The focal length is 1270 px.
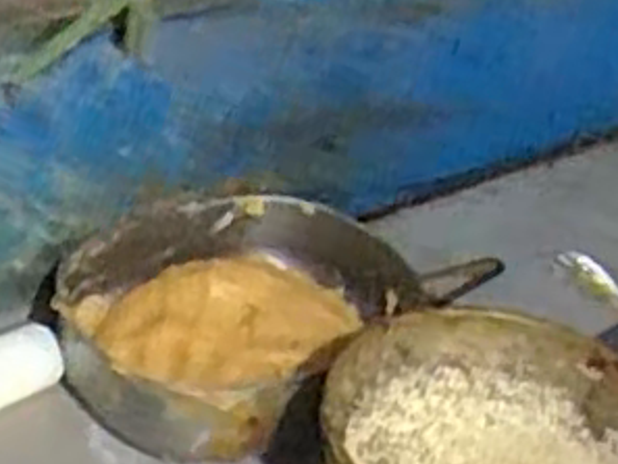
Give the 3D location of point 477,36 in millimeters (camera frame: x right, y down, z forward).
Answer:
(97, -112, 728)

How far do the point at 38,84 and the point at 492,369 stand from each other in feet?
0.79

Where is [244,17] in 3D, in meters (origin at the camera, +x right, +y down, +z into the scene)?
(-0.032, -0.106, 0.622)

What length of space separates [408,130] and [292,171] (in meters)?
0.08

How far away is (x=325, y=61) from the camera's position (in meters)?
0.68

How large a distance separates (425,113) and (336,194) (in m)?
0.07

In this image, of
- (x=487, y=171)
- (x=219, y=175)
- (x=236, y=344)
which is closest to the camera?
(x=236, y=344)

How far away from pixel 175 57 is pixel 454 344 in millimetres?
189

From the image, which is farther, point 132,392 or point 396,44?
point 396,44

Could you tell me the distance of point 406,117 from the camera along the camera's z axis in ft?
2.41

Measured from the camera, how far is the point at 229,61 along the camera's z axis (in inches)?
25.06

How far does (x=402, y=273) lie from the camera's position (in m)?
0.67

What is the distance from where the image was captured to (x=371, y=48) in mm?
687

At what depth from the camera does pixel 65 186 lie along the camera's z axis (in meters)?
0.59

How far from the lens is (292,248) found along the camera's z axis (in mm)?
672

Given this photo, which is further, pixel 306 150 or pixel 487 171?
pixel 487 171

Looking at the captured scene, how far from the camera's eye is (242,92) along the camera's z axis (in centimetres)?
65.8

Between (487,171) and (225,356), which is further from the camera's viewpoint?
(487,171)

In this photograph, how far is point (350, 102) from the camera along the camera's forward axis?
702mm

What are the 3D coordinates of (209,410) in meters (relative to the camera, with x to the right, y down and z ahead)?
(-0.042, 0.075, 0.531)

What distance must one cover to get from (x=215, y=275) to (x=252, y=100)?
0.346 ft

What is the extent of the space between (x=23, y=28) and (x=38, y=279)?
0.15 metres

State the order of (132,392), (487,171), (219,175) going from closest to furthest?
(132,392) → (219,175) → (487,171)
